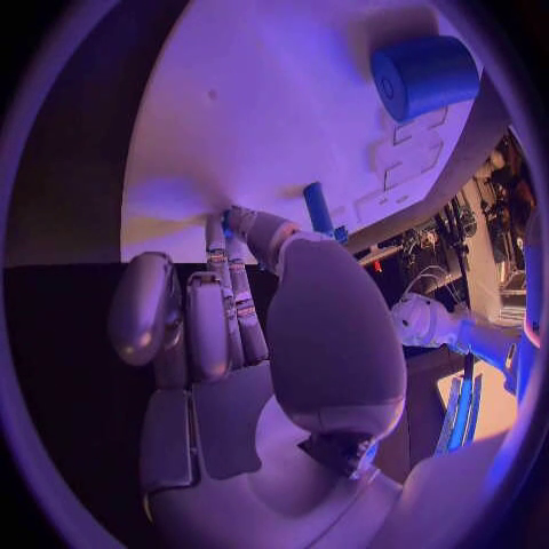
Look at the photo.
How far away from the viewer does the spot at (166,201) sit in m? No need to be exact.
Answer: 0.09 m.
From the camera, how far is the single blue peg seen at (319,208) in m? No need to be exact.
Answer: 0.12 m.
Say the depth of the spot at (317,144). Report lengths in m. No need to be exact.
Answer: 0.09 m.
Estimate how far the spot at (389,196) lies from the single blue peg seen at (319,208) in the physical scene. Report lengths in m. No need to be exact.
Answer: 0.15 m.
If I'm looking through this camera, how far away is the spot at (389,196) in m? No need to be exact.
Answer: 0.17 m.
